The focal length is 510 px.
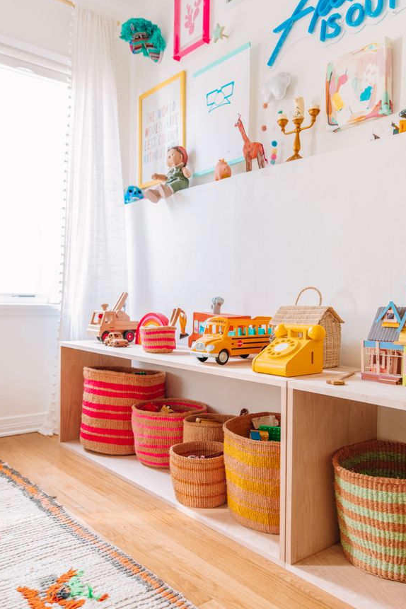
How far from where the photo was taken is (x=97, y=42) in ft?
9.27

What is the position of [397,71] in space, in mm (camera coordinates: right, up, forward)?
(612, 733, 1603)

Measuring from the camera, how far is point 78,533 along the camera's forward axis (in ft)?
4.98

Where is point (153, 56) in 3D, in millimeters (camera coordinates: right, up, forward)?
(-255, 1291, 2703)

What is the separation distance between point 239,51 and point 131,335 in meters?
1.32

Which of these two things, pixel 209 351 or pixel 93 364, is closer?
pixel 209 351

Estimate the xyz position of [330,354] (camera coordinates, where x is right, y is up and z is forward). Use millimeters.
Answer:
(394, -155, 1573)

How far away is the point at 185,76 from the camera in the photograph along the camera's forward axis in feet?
8.33

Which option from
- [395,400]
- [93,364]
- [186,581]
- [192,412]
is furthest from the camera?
[93,364]

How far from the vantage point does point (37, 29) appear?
2705 millimetres

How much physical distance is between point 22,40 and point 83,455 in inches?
81.9

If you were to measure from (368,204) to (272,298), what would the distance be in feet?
1.68

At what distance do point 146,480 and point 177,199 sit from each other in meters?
1.26

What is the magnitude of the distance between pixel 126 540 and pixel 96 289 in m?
1.51

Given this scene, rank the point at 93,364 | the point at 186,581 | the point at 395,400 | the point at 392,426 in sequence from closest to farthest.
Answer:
the point at 395,400
the point at 186,581
the point at 392,426
the point at 93,364

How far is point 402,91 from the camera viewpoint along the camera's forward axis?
5.21ft

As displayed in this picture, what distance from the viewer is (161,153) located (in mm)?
2714

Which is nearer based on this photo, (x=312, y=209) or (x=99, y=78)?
(x=312, y=209)

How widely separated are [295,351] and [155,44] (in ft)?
6.48

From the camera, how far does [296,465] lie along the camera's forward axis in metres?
1.31

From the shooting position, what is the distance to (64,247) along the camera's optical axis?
2.68m

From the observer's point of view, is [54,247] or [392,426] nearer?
[392,426]

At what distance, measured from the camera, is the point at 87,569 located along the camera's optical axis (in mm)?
1314
